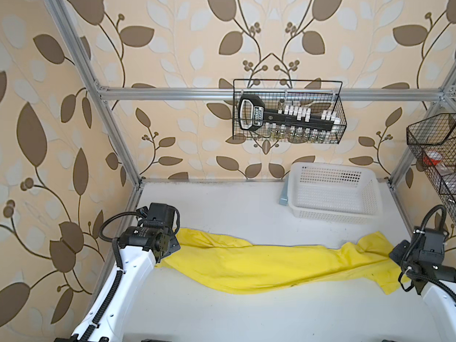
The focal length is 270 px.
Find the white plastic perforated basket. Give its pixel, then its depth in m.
(345, 195), 1.180 m
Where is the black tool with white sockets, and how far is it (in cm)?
(253, 116), 87.2 cm
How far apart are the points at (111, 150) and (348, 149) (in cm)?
97.0
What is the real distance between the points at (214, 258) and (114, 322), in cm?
50.2
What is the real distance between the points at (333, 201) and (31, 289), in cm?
105.9
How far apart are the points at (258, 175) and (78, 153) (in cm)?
70.8
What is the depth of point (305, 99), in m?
0.934
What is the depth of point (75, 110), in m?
0.848
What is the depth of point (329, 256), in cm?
95.2
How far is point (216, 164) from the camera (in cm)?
120.1
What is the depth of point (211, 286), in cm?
84.2
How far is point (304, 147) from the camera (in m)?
1.133
